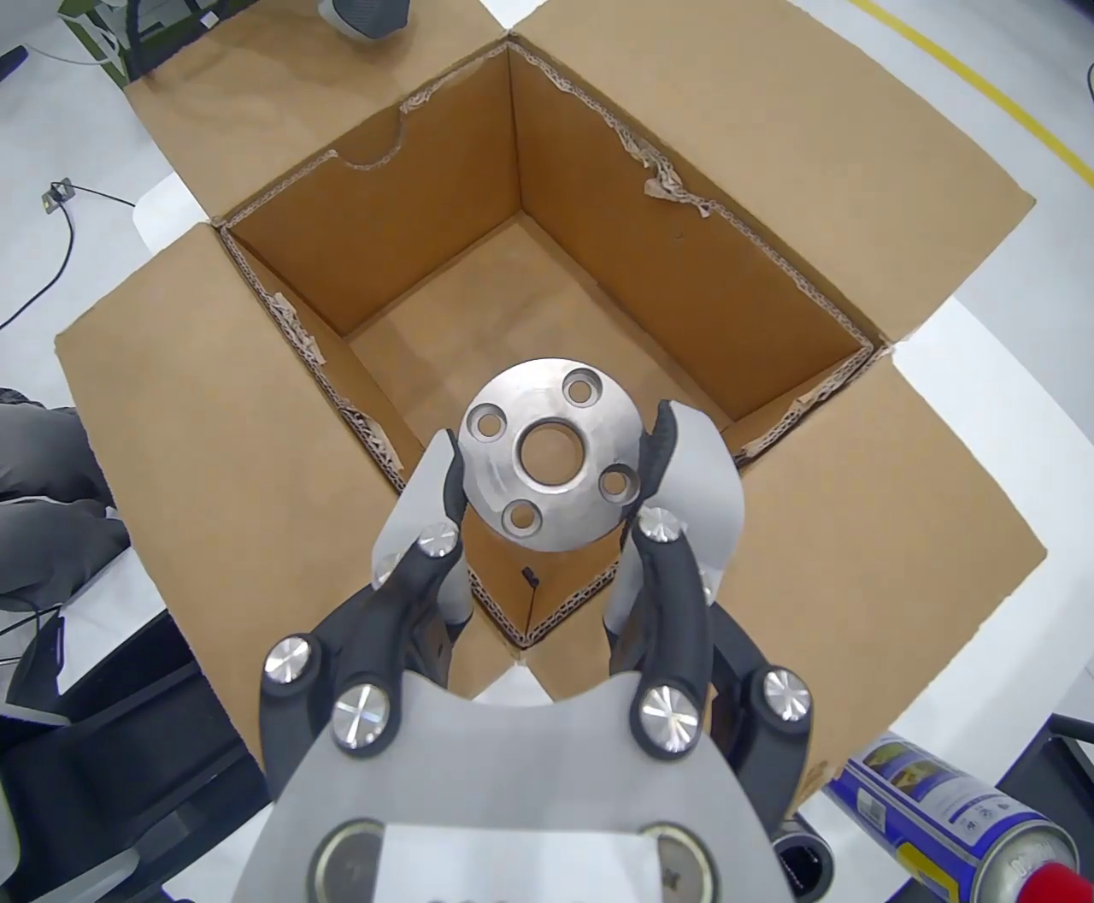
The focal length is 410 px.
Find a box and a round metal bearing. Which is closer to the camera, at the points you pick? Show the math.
Box: at (708, 205), depth ≈ 22.2 cm
Round metal bearing: at (564, 509), depth ≈ 11.3 cm
Comparison: 11.3 < 22.2
Closer: round metal bearing
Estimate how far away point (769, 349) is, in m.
0.254
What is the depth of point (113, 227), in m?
1.164
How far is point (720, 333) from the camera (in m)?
0.285
